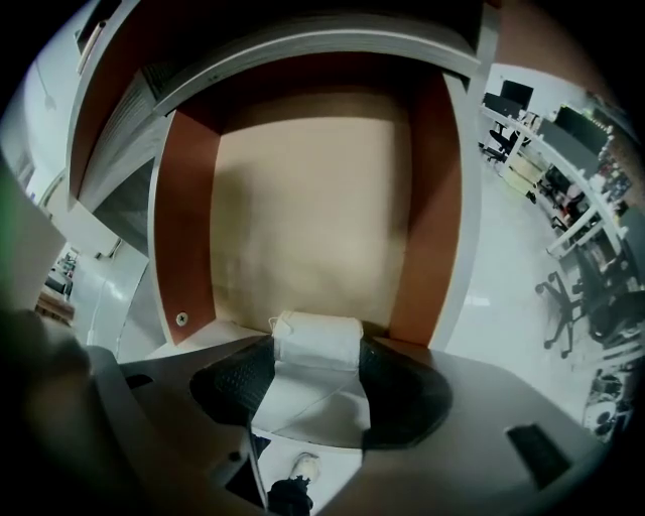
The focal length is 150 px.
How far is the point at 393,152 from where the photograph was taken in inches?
3.80

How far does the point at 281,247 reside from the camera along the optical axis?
0.122 metres

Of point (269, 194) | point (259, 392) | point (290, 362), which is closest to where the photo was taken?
point (259, 392)

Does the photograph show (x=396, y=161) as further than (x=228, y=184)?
No

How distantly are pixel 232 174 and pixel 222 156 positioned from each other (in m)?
0.027

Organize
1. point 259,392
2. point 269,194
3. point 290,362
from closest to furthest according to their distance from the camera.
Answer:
point 259,392, point 290,362, point 269,194

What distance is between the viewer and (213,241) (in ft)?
0.435

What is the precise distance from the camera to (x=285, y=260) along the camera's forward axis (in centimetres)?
12.4

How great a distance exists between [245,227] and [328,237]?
73mm

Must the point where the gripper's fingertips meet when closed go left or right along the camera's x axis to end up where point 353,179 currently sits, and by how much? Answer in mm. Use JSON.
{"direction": "right", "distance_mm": 30}

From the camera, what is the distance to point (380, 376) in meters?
0.064

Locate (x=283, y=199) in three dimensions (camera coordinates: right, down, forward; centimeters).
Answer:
(-3.1, -4.9, 11.5)

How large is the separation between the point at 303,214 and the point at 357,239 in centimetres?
4.5

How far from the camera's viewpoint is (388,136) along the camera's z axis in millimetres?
94

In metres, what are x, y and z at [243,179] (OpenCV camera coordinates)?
(-0.070, -0.071, 0.117)

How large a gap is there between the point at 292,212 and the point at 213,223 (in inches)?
3.34

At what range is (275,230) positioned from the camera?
12.1 centimetres

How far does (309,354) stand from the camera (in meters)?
0.090

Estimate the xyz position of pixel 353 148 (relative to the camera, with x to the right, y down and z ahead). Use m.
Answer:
(0.024, -0.086, 0.100)

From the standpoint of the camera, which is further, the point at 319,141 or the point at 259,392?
the point at 319,141

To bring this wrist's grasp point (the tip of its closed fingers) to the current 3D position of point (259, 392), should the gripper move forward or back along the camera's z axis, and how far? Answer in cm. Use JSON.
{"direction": "back", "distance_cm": 3.9}

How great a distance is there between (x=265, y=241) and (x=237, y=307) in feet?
0.255

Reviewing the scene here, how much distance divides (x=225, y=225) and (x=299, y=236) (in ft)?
0.247

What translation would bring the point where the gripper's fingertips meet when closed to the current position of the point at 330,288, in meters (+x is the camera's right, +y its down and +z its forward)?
(0.013, -0.030, 0.016)

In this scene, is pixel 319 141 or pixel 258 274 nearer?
pixel 319 141

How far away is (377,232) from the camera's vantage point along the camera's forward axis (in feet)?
0.359

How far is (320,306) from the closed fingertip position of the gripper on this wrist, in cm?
2.4
